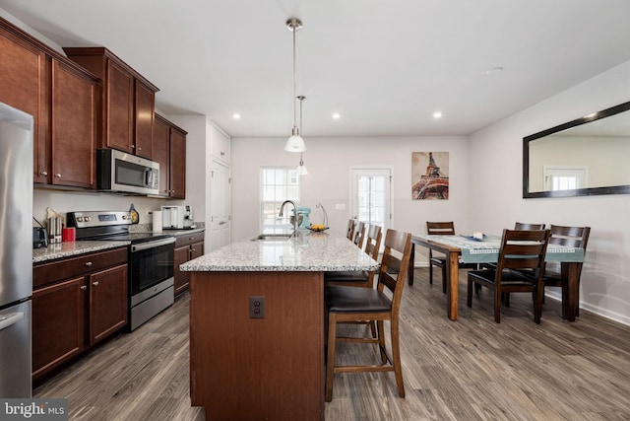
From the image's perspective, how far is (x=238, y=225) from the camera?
557 cm

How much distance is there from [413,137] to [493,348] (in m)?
4.19

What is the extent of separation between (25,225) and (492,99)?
463cm

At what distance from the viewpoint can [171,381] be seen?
6.08 feet

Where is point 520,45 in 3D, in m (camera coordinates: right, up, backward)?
(1.79, 1.43, -2.49)

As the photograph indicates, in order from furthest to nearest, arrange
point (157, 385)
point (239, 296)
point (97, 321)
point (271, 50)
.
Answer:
point (271, 50) → point (97, 321) → point (157, 385) → point (239, 296)

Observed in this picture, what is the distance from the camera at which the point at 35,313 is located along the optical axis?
169 cm

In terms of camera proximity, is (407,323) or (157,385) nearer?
(157,385)

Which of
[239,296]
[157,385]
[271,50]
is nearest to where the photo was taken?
[239,296]

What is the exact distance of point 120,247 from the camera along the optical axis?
7.97 feet

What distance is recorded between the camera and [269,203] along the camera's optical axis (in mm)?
5609

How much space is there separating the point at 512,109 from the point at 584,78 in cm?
100

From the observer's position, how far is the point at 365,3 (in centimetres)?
198

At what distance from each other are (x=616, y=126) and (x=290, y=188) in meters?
4.46

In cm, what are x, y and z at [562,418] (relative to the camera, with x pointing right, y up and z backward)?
(131, -110, -151)

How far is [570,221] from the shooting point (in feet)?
11.1

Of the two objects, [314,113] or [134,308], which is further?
[314,113]

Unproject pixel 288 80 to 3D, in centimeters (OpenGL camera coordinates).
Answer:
(-29, 143, -314)

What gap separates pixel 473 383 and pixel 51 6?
3861 mm

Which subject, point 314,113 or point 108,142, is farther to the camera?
point 314,113

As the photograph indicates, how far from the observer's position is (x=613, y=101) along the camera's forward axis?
2900mm

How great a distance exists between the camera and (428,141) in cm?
556

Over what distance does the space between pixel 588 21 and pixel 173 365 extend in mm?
4004
